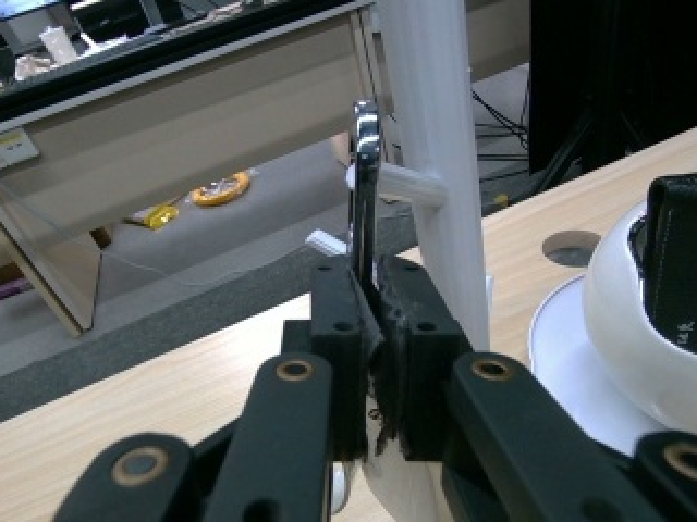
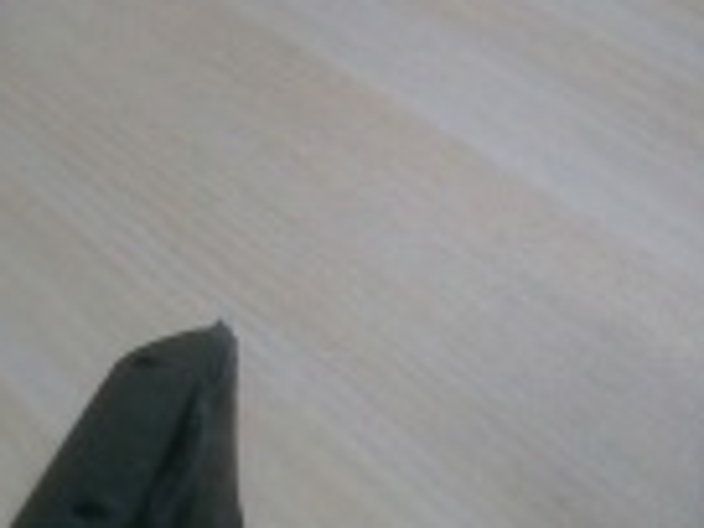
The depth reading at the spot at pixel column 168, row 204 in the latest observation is 0.21m.
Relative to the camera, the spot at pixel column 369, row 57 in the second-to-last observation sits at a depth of 1.43m.
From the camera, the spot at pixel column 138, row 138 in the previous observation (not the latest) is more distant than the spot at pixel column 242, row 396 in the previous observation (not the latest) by 0.93m.
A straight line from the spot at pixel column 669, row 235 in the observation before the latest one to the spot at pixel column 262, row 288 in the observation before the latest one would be 1.33m long.
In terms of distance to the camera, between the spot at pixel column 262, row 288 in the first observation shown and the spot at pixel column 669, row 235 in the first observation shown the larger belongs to the spot at pixel column 262, row 288 in the first observation shown.
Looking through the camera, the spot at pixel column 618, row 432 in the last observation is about 0.16m away.
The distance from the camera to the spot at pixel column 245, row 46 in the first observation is 1.26m.
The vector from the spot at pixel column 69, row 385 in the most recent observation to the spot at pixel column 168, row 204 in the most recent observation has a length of 0.04m.
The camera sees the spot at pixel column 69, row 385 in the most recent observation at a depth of 0.20m.
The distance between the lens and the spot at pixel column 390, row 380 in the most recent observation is 0.17m.
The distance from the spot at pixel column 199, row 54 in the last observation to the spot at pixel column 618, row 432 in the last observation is 0.11m.
